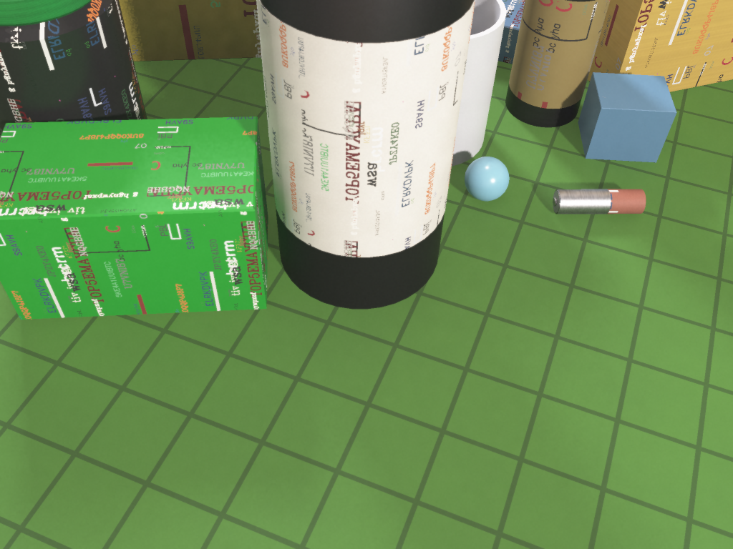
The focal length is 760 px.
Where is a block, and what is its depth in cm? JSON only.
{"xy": [625, 117], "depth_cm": 44.8}
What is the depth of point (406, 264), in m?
0.374
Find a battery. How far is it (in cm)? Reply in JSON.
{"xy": [599, 201], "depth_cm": 43.0}
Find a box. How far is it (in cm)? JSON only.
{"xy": [132, 216], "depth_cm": 33.2}
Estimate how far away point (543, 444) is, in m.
0.341
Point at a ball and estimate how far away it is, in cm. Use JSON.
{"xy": [487, 179], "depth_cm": 42.7}
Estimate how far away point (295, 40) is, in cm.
28.1
